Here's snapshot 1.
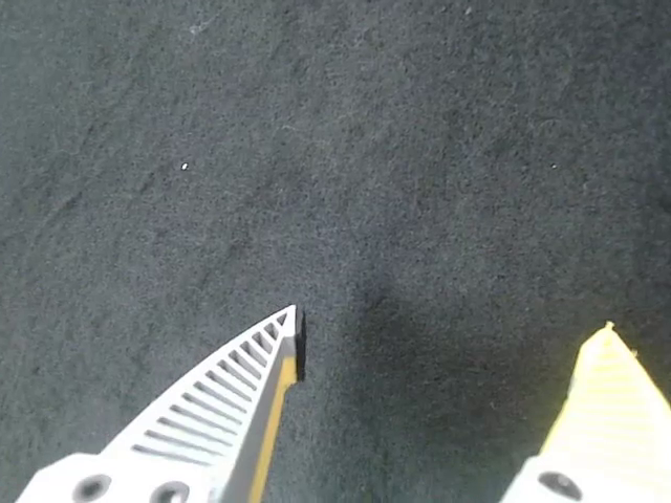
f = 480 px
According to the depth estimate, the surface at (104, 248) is 17.0cm from the camera.
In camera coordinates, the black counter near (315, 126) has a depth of 15.5cm.
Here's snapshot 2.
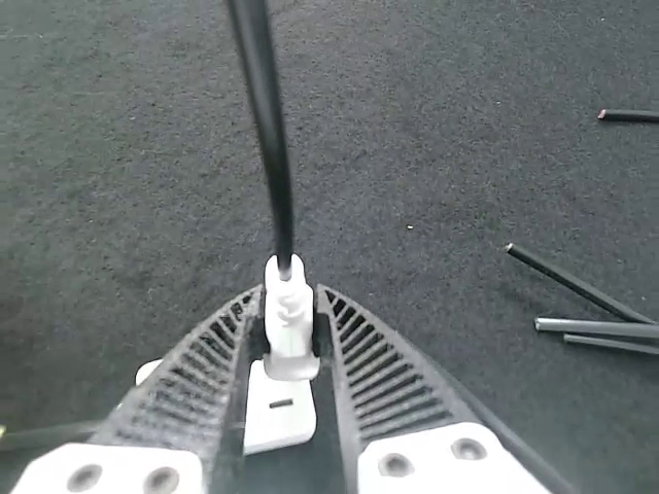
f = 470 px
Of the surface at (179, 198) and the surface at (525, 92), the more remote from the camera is the surface at (525, 92).
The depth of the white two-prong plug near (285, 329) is 12.0cm.
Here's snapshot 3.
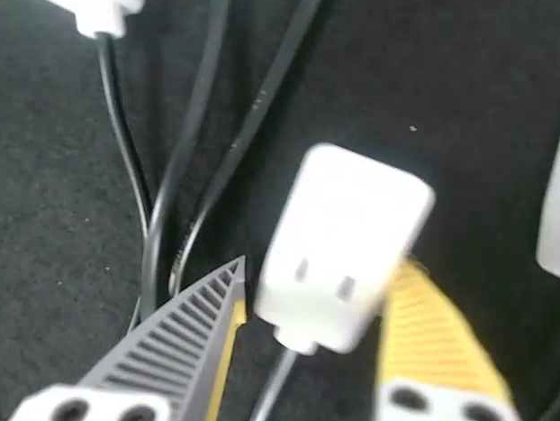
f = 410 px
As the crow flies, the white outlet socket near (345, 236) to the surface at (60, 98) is 9.7cm.
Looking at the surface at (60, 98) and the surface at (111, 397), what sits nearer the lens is the surface at (111, 397).
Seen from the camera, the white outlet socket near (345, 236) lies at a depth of 11.0cm.
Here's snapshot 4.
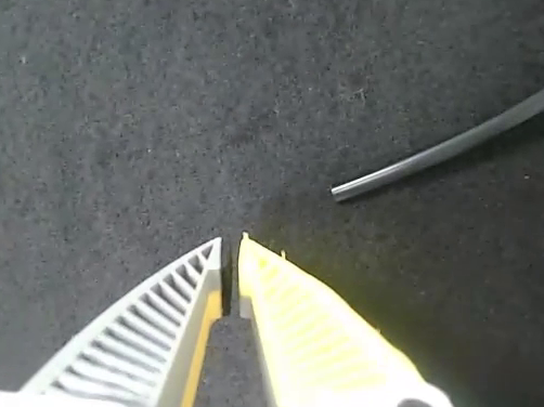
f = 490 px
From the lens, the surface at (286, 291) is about 10.8cm away.
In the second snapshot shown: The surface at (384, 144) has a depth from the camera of 21.0cm.
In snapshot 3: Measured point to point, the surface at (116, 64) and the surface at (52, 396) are 9.2cm apart.
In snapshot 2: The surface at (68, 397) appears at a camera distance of 14.7cm.
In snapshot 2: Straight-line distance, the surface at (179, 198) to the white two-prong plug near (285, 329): 9.3cm.
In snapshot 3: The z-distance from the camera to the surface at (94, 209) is 13.1cm.
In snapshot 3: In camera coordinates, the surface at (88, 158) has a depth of 12.9cm.
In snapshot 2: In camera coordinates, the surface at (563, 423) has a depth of 15.1cm.
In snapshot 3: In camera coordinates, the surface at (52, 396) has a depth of 7.3cm.
